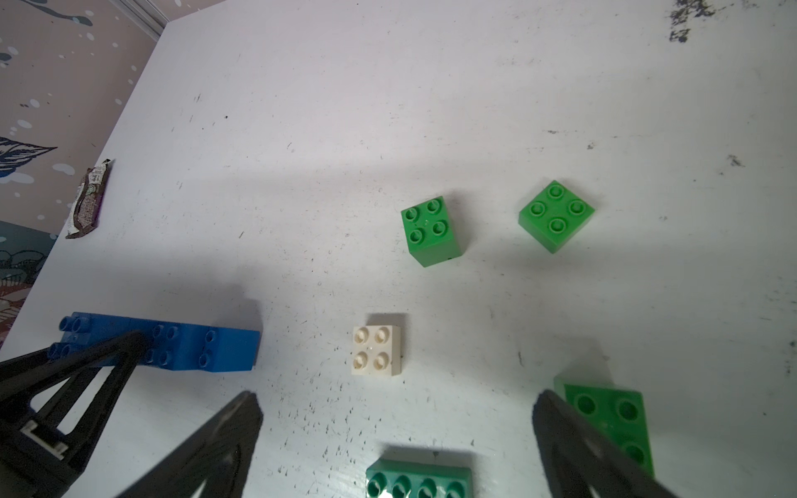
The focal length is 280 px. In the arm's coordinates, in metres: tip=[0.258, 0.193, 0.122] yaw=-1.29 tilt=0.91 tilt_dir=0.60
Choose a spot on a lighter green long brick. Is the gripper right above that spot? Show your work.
Lighter green long brick: pixel (612, 418)
Going straight down, the gripper lands at: (459, 386)
Error right in the picture ≈ 0.076 m
Error up in the picture ≈ -0.010 m
Picture right, in the arm's axes = (cos(yaw), sin(yaw)) = (cos(-1.29), sin(-1.29)) = (0.277, -0.961)
Picture up, in the arm's axes = (-sin(yaw), cos(yaw)) = (0.961, 0.277)
Move = error right × picture right + error up × picture up = 0.076 × (0.277, -0.961) + (-0.010) × (0.961, 0.277) = (0.011, -0.076) m
New position = tip + move = (0.258, 0.193) + (0.011, -0.076) = (0.269, 0.117) m
Length of the move = √(0.011² + (-0.076)²) = 0.077 m
Lined up (within 0.02 m)? 0.077 ≥ 0.02, so no
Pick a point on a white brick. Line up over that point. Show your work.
White brick: pixel (375, 350)
Going straight down, the gripper lands at: (459, 386)
Error right in the picture ≈ -0.053 m
Error up in the picture ≈ 0.021 m
Picture right, in the arm's axes = (cos(yaw), sin(yaw)) = (cos(-1.29), sin(-1.29)) = (0.277, -0.961)
Picture up, in the arm's axes = (-sin(yaw), cos(yaw)) = (0.961, 0.277)
Move = error right × picture right + error up × picture up = -0.053 × (0.277, -0.961) + 0.021 × (0.961, 0.277) = (0.005, 0.057) m
New position = tip + move = (0.258, 0.193) + (0.005, 0.057) = (0.263, 0.250) m
Length of the move = √(0.005² + 0.057²) = 0.057 m
Lined up to begin with (within 0.02 m)? 0.057 ≥ 0.02, so no
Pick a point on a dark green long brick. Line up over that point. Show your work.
Dark green long brick: pixel (418, 478)
Going straight down, the gripper lands at: (459, 386)
Error right in the picture ≈ -0.025 m
Error up in the picture ≈ -0.048 m
Picture right, in the arm's axes = (cos(yaw), sin(yaw)) = (cos(-1.29), sin(-1.29)) = (0.277, -0.961)
Picture up, in the arm's axes = (-sin(yaw), cos(yaw)) = (0.961, 0.277)
Move = error right × picture right + error up × picture up = -0.025 × (0.277, -0.961) + (-0.048) × (0.961, 0.277) = (-0.053, 0.011) m
New position = tip + move = (0.258, 0.193) + (-0.053, 0.011) = (0.205, 0.204) m
Length of the move = √((-0.053)² + 0.011²) = 0.054 m
Lined up to begin with (within 0.02 m)? 0.054 ≥ 0.02, so no
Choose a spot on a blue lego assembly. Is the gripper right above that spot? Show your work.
Blue lego assembly: pixel (194, 349)
Going straight down, the gripper lands at: (459, 386)
Error right in the picture ≈ -0.194 m
Error up in the picture ≈ 0.021 m
Picture right, in the arm's axes = (cos(yaw), sin(yaw)) = (cos(-1.29), sin(-1.29)) = (0.277, -0.961)
Picture up, in the arm's axes = (-sin(yaw), cos(yaw)) = (0.961, 0.277)
Move = error right × picture right + error up × picture up = -0.194 × (0.277, -0.961) + 0.021 × (0.961, 0.277) = (-0.034, 0.192) m
New position = tip + move = (0.258, 0.193) + (-0.034, 0.192) = (0.224, 0.385) m
Length of the move = √((-0.034)² + 0.192²) = 0.195 m
Lined up (within 0.02 m)? 0.195 ≥ 0.02, so no
